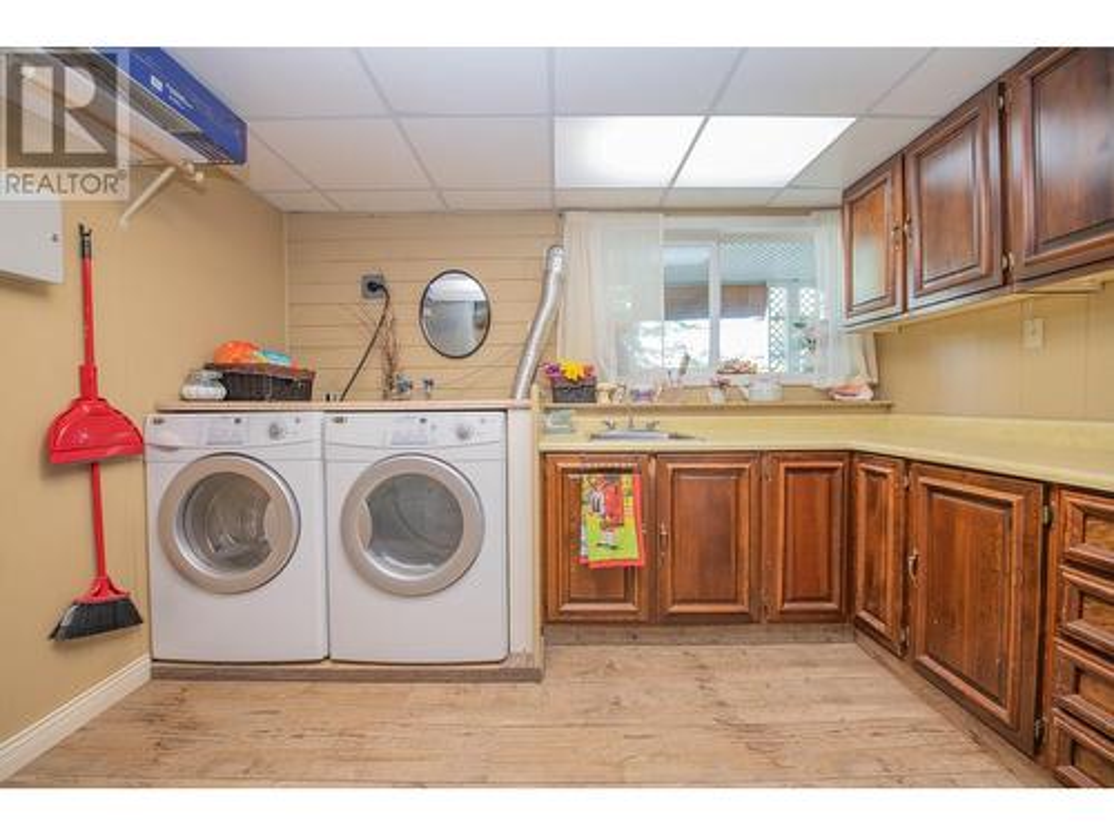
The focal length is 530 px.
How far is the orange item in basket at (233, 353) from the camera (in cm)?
233.8
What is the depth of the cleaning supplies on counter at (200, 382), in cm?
217.6
